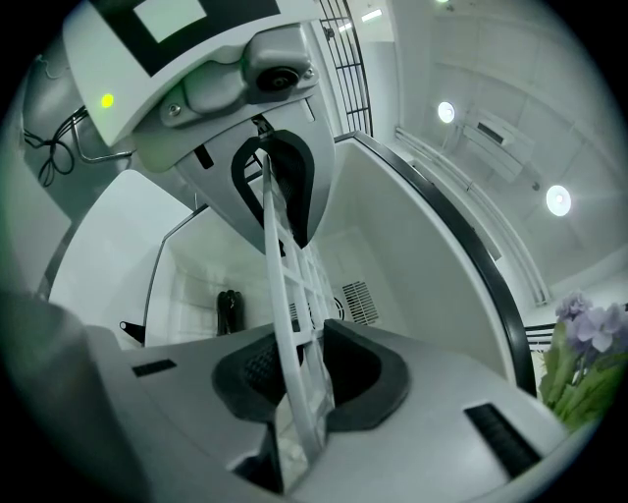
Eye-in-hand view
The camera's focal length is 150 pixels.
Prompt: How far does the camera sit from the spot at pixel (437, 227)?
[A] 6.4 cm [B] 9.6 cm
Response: B

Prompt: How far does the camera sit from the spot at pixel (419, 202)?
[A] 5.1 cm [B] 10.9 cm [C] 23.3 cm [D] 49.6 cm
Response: B

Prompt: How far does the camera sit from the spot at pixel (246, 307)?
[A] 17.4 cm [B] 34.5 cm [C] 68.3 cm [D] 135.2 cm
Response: B

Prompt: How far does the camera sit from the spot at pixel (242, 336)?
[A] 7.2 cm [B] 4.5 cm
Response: A

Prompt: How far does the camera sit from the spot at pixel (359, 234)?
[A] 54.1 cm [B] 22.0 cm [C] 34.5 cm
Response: C

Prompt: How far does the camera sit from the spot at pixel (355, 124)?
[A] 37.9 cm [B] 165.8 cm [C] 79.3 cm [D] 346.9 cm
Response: D

